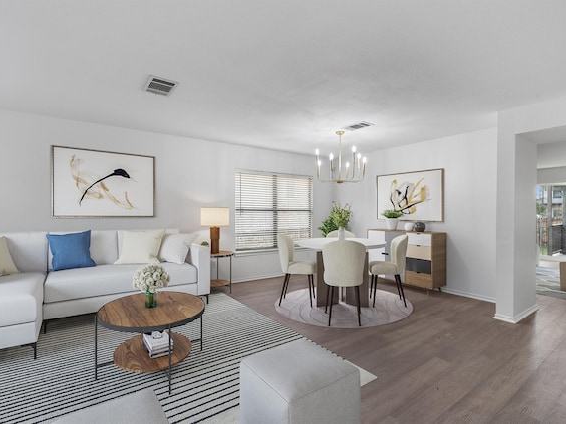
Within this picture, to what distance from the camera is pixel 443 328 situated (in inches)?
122

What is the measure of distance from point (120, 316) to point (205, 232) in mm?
2874

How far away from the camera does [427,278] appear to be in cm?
442

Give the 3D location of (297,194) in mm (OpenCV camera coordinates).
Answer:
(303, -353, 6184)

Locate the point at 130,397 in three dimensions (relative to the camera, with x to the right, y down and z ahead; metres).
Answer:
(-0.61, 0.75, 1.26)

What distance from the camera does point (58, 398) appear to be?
6.70ft

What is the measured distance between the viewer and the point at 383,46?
2129mm

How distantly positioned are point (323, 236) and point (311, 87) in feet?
12.6

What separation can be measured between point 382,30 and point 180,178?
3727 millimetres

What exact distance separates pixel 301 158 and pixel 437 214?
277 centimetres

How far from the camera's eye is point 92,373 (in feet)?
7.68

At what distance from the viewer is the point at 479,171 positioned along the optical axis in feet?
13.8

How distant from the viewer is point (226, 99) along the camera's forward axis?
10.5ft

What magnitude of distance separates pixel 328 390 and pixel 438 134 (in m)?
4.26

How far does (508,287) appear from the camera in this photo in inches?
129

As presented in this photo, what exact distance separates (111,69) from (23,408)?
8.14ft

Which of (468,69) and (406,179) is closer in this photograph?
(468,69)

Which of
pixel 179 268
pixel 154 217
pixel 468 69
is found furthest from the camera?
pixel 154 217

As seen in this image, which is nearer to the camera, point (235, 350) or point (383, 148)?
point (235, 350)

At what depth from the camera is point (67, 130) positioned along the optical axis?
13.3 feet

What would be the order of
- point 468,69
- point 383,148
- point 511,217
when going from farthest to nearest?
point 383,148, point 511,217, point 468,69

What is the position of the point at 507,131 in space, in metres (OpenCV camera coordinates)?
(2.52, -0.90, 3.31)
